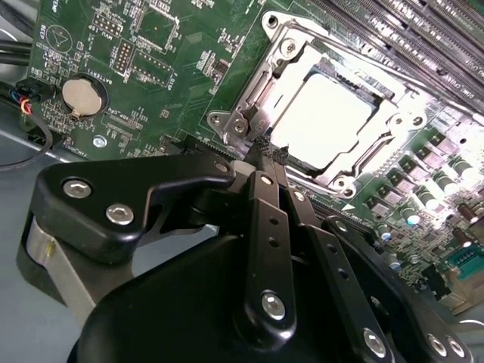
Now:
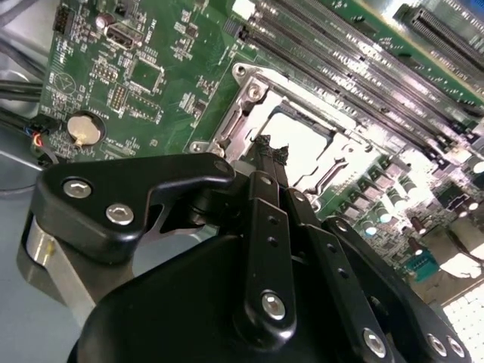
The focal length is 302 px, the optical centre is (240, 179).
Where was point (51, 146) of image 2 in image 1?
[44, 118]
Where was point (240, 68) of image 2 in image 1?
[272, 18]
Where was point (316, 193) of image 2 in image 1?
[353, 174]
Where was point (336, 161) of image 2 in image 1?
[379, 135]
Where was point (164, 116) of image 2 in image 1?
[178, 81]
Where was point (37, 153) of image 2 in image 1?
[27, 127]
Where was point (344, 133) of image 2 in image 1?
[392, 101]
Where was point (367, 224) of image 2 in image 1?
[409, 212]
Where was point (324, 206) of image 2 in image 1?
[359, 191]
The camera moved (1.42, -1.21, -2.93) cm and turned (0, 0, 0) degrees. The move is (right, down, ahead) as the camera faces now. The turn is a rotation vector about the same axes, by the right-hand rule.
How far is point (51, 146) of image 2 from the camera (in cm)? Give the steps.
Match in image 1: (44, 118)
Lens distortion: small
Without the rotation = (44, 118) rotated by (0, 0, 0) degrees = (44, 118)
Parallax in y = 118 − 146 = -28 px
Pixels from centre = 118 − 179 = -61 px
Depth = (focal length × move down − pixels from centre × move ahead) / parallax = (302 × (-1.21) − (-61) × (-2.93)) / (-28) = (-365.42 − 178.73) / (-28) = -544.15 / (-28) = 19.4 cm
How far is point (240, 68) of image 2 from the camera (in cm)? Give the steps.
Match in image 1: (272, 18)
Lens distortion: small
Without the rotation = (272, 18) rotated by (0, 0, 0) degrees = (272, 18)
Parallax in y = 18 − 68 = -50 px
Pixels from centre = 18 − 179 = -161 px
Depth = (focal length × move down − pixels from centre × move ahead) / parallax = (302 × (-1.21) − (-161) × (-2.93)) / (-50) = (-365.42 − 471.73) / (-50) = -837.15 / (-50) = 16.7 cm
